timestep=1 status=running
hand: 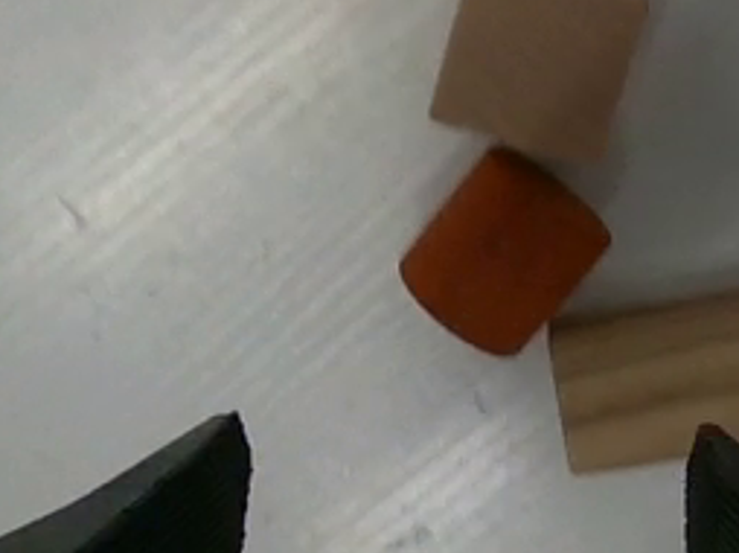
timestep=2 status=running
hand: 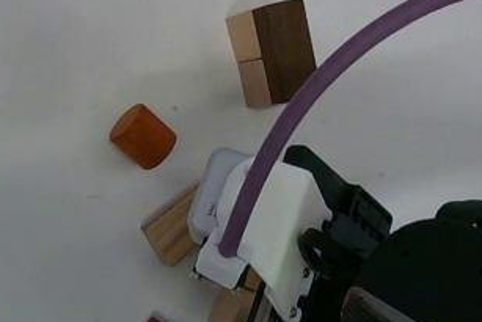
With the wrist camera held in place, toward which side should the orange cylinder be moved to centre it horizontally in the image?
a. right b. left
a
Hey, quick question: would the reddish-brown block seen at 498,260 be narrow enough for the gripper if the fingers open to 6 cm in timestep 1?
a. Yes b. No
a
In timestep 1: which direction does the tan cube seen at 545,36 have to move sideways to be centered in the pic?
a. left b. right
a
